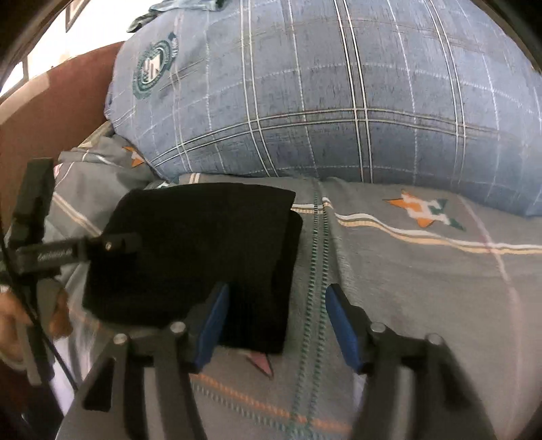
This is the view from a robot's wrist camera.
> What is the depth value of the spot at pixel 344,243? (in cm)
Looks like 17.1 centimeters.
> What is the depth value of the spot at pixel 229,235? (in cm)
Looks like 14.1 centimeters.
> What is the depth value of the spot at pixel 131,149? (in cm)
Looks like 35.7 centimeters.
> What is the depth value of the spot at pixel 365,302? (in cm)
Looks like 13.0 centimeters.
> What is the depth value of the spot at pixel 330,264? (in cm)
Looks like 16.2 centimeters.
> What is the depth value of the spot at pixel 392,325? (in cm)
Looks like 11.4 centimeters.
